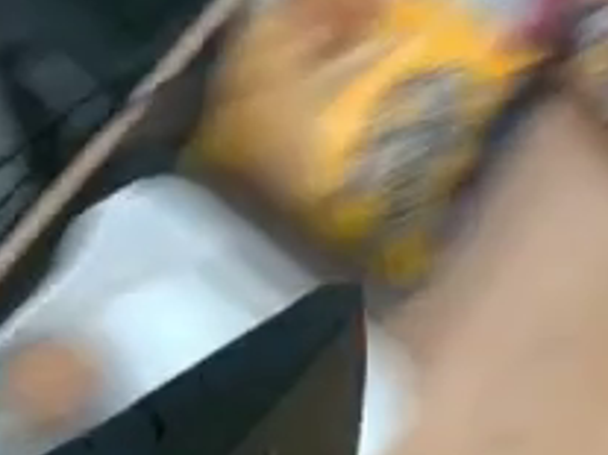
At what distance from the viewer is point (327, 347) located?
3.53 inches

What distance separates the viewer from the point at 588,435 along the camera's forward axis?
0.427 metres

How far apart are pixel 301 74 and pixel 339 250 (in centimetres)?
8.6

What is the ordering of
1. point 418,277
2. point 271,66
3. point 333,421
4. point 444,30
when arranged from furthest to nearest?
point 418,277, point 271,66, point 444,30, point 333,421

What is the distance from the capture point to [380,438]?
1.152 ft

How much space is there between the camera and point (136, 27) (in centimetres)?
80.3

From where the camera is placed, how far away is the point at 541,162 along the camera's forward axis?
47.5 cm

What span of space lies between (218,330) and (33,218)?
0.090 m

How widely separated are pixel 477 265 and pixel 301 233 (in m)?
0.085

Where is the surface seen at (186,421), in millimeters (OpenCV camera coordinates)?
(-8, 14, 75)

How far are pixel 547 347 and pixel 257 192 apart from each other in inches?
6.01

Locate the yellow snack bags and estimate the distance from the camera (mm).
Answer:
(383,60), 379 mm

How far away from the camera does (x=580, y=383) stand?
17.15 inches

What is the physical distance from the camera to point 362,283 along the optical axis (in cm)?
44.3

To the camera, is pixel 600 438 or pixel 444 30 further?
pixel 600 438

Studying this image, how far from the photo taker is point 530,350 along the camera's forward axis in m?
0.440

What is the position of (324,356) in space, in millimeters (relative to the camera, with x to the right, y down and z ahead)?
(2, 12, 89)

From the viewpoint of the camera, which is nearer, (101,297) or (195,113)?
(101,297)
